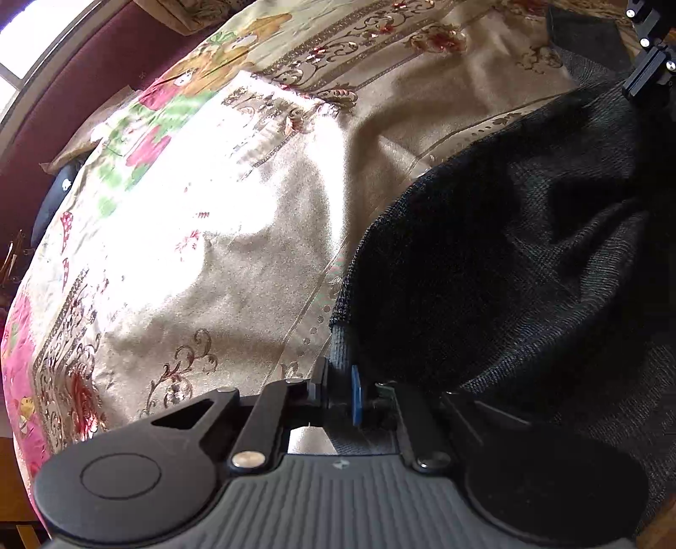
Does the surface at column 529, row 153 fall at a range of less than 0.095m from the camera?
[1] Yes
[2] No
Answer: 2
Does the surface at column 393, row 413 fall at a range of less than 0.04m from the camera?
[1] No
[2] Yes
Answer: 1
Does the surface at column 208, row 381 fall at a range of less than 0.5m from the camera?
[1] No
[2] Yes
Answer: 2
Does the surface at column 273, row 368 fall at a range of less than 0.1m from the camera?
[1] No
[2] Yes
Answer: 1
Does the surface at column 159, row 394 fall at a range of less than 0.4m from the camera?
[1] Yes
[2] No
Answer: 1
